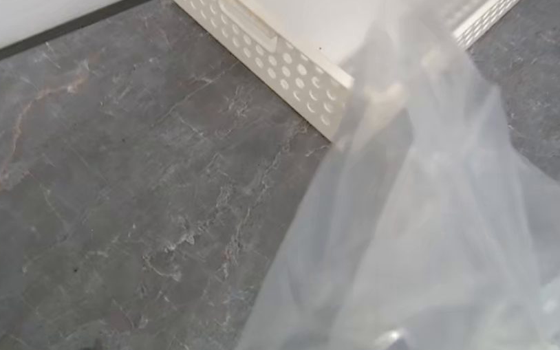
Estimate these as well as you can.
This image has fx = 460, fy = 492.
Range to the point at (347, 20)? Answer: ~44.4 centimeters.
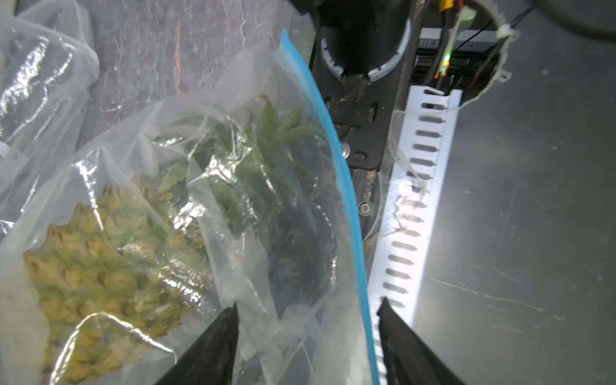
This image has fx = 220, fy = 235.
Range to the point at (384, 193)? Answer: ~18.3 centimeters.
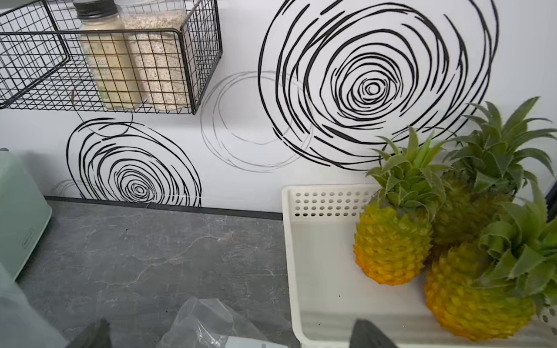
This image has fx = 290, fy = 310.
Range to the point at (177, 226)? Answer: ~56.7 centimeters.
